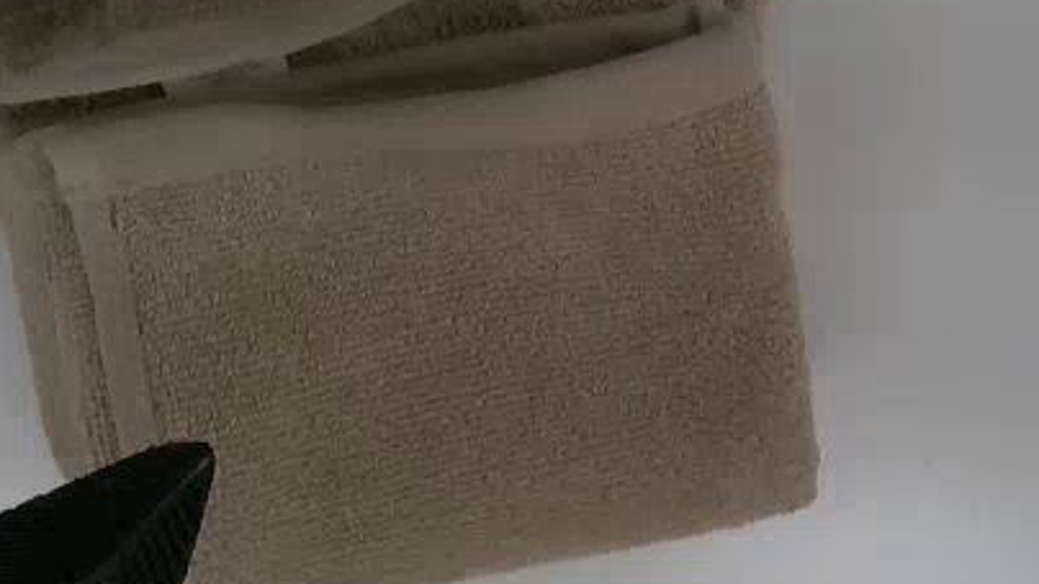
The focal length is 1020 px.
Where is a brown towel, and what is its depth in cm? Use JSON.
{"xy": [392, 209], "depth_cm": 23.7}
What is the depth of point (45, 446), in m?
0.266
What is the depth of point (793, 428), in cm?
25.4
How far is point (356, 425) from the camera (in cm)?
24.3
